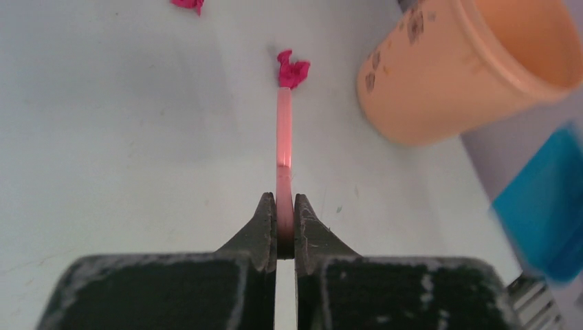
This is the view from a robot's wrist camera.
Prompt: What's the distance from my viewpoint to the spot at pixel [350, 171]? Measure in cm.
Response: Roughly 49.8cm from the viewpoint.

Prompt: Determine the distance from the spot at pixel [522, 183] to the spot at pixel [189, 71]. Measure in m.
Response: Best guess: 0.434m.

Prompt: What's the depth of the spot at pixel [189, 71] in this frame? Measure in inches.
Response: 17.2in.

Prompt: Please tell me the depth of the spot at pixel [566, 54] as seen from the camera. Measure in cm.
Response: It's roughly 42.4cm from the lens.

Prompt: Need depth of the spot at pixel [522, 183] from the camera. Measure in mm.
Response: Roughly 279mm from the viewpoint.

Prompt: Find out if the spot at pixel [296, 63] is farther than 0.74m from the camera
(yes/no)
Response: No.

